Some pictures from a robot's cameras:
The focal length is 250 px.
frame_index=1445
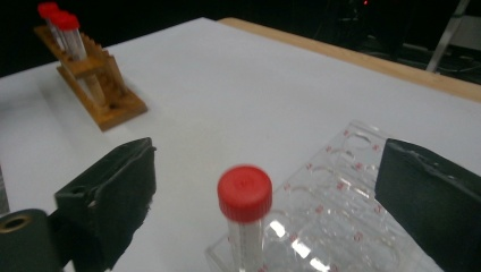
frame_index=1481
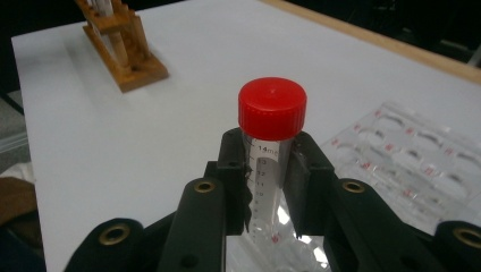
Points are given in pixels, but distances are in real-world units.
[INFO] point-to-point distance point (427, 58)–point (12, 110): 1.82m
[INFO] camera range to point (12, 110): 1.34m
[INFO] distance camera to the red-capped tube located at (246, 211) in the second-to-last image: 0.09m
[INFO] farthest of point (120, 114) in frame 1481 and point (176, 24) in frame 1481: Point (176, 24) in frame 1481
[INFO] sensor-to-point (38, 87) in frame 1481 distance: 0.34m
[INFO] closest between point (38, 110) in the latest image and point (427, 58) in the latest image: Point (38, 110) in the latest image
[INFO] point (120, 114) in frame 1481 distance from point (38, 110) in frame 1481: 0.11m
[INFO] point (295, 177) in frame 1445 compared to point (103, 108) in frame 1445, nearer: Point (295, 177) in frame 1445
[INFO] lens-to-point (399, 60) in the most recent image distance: 0.38m
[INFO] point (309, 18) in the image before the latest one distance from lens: 1.49m
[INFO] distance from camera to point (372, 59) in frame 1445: 0.48m
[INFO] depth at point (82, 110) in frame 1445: 0.37m
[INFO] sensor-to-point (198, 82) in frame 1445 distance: 0.42m
